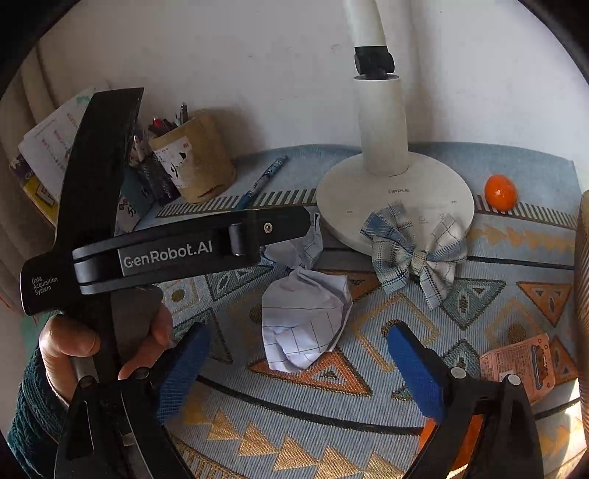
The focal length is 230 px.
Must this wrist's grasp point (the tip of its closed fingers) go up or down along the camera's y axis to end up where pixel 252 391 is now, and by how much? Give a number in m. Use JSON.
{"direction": "down", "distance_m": 0.053}

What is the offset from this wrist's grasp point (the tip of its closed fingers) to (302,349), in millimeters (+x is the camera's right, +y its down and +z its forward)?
(2, 15, -3)

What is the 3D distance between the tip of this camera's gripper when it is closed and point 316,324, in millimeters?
10

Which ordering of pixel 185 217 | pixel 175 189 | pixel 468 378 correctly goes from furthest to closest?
1. pixel 175 189
2. pixel 185 217
3. pixel 468 378

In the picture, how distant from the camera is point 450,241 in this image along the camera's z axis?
136mm

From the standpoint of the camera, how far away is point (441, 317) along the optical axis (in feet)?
0.429

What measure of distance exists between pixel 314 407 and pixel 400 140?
23.0cm

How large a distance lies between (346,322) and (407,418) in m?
0.076

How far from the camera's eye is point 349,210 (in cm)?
19.1

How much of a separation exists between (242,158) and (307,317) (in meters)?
0.302

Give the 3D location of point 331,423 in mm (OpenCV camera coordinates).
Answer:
(21, 99, 112)

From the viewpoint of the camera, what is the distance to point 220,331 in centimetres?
17.2

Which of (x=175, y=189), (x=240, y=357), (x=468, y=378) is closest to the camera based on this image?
(x=468, y=378)

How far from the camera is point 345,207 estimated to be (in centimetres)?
19.5

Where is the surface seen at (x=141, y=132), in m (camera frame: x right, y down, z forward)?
(-0.306, -0.253, 0.312)

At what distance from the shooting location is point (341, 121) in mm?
249

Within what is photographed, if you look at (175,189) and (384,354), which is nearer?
(384,354)

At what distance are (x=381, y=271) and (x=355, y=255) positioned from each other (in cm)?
4.1

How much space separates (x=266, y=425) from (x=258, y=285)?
0.370 feet

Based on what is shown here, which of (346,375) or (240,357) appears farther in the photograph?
(240,357)

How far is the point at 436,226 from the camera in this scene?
5.60 inches

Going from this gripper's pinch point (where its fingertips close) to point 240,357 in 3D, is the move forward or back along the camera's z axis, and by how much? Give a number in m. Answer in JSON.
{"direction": "forward", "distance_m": 0.025}

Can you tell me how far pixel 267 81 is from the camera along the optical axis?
0.734 ft

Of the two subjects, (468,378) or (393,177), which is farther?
(393,177)

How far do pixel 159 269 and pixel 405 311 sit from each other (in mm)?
146

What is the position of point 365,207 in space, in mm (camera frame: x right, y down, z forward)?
(59, -46, 188)

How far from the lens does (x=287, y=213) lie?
119 mm
